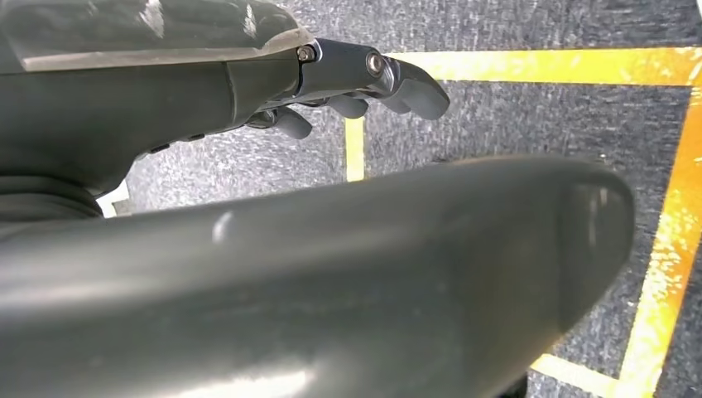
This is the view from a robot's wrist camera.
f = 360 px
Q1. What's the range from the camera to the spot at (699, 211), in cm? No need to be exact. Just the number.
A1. 32

